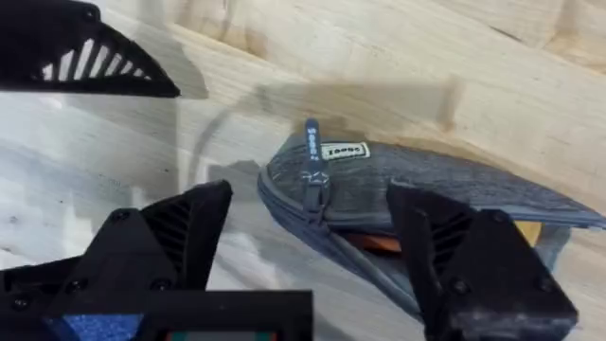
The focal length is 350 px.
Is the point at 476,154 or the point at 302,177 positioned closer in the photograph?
the point at 302,177

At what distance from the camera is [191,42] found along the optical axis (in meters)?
0.27

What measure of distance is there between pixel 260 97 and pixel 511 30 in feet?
0.68

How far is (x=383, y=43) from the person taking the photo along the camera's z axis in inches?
10.90

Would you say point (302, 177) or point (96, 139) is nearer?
point (302, 177)

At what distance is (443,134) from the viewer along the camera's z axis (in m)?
0.29

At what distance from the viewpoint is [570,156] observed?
292 mm

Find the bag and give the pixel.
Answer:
(400, 172)

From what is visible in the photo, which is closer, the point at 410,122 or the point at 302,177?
the point at 302,177

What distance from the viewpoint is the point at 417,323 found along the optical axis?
1.015ft

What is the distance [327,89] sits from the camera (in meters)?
0.28

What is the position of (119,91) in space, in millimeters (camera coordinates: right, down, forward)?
(-106, -42, 195)

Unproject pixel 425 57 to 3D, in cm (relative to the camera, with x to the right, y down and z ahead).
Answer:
(9.6, -8.7, 27.9)

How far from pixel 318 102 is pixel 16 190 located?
0.859 ft

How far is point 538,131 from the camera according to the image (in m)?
0.29

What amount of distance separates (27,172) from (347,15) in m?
0.29

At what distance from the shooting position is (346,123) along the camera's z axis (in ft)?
0.93

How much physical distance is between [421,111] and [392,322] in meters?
0.19
